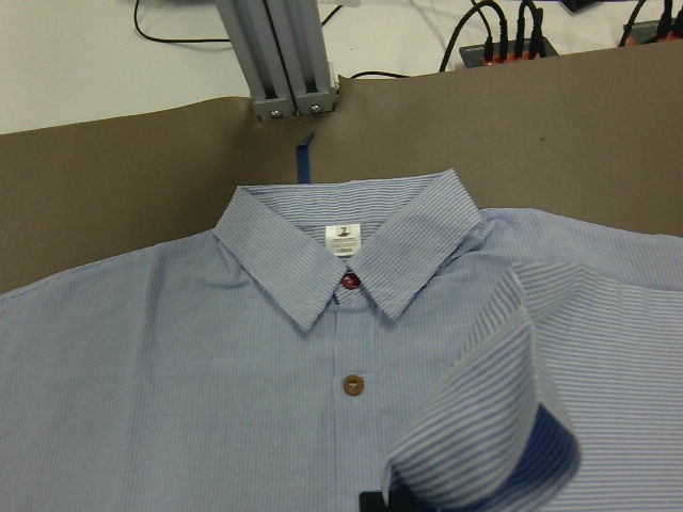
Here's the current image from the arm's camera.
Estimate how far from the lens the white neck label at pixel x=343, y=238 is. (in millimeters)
356 millimeters
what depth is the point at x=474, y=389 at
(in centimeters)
16.4 centimeters
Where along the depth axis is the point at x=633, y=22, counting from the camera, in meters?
0.501 meters
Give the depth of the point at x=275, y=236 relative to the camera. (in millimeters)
359 millimeters
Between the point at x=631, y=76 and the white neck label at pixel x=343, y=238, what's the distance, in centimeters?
26.3 centimeters
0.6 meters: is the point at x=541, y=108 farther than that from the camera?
no
